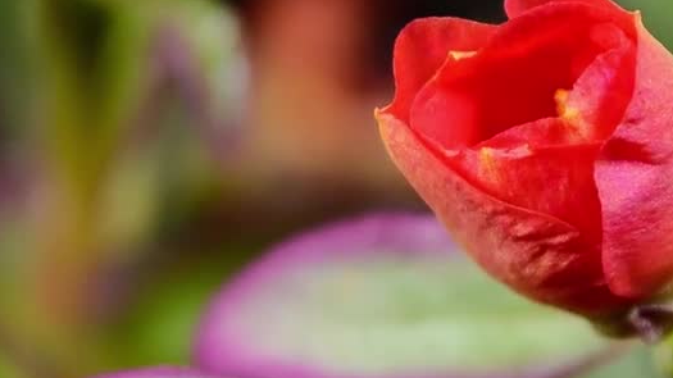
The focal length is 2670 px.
larger camera distance the green stem at column 77, row 146 or the purple-edged leaf at column 390, row 322:
the green stem
pixel column 494, row 54 camera depth:
0.079 metres
camera range to the red petal at column 660, row 177:
0.083 metres
